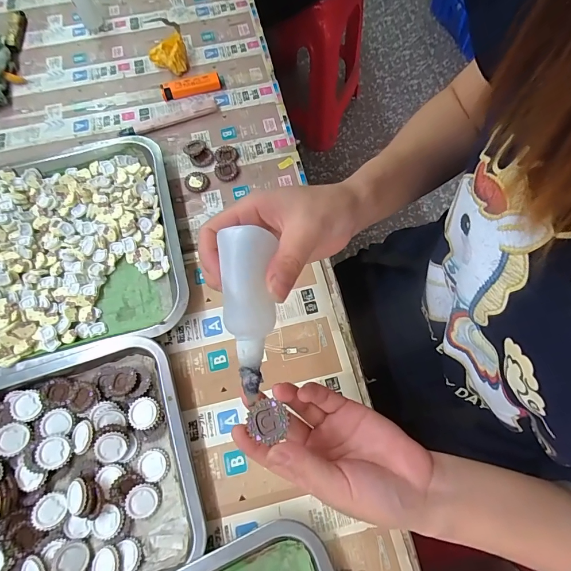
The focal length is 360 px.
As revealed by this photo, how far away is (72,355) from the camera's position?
344 mm

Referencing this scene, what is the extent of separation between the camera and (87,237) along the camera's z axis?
406mm

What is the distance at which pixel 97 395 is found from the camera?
335 millimetres

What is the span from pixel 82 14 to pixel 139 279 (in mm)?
442

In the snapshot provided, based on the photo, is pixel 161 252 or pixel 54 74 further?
pixel 54 74

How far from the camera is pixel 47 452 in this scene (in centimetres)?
31.1

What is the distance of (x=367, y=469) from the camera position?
0.227 meters

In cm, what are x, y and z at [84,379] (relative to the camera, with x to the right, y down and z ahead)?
(-19.8, 9.3, 35.1)

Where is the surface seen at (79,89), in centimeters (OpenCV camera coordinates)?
(-28.7, -27.3, 49.7)

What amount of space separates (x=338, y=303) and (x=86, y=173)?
34.3 cm

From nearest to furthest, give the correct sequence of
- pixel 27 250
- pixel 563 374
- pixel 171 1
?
1. pixel 563 374
2. pixel 27 250
3. pixel 171 1

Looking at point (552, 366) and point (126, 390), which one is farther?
point (126, 390)

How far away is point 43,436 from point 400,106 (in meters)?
1.566

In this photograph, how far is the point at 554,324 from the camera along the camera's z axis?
6.44 inches

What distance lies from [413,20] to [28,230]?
74.02 inches

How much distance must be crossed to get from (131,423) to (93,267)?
0.171 meters

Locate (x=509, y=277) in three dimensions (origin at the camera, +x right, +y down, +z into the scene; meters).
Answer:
(0.118, -0.004, 0.188)

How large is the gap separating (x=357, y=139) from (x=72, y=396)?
1324mm

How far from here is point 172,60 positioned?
1.605ft

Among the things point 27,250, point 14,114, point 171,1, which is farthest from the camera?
point 171,1

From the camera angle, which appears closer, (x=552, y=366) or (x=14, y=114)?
(x=552, y=366)

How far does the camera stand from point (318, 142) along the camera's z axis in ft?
4.352

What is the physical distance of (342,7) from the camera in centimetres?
98.7
